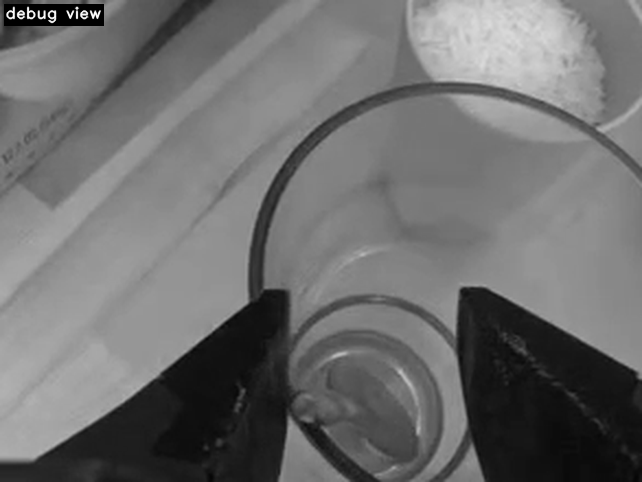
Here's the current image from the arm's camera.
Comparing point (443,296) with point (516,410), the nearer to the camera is point (516,410).
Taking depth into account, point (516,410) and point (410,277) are nine centimetres apart.
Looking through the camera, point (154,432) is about six centimetres away.
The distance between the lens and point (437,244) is seventeen centimetres.
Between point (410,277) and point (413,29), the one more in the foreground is point (410,277).
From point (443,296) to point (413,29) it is eight centimetres.
